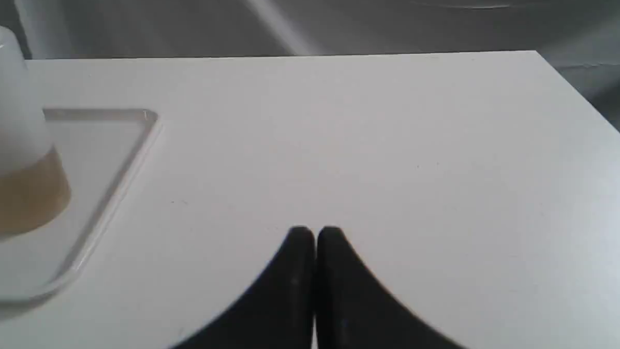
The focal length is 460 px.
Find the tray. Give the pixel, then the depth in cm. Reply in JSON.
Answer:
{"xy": [114, 147], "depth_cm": 47.6}

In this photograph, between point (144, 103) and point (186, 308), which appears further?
point (144, 103)

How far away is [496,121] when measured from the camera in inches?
21.23

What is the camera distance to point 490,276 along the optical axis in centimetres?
34.8

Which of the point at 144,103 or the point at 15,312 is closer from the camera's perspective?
the point at 15,312

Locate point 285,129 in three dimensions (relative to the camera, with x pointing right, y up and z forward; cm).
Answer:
(-2.7, 5.1, 51.5)

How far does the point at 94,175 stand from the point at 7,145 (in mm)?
111

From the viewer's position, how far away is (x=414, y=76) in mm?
635

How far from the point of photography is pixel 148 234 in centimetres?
37.9

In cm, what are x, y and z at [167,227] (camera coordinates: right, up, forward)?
(-11.8, -4.4, 38.5)

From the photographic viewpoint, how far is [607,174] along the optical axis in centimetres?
45.9

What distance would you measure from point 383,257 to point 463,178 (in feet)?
0.459

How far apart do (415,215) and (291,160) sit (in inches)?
5.42

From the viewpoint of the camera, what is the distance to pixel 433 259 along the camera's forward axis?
0.362m

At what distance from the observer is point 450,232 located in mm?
387

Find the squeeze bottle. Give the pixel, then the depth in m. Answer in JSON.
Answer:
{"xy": [10, 143], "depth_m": 0.331}

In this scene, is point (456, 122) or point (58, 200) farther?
point (456, 122)

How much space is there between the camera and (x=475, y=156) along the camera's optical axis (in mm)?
480

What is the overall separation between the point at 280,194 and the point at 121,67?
1.149ft
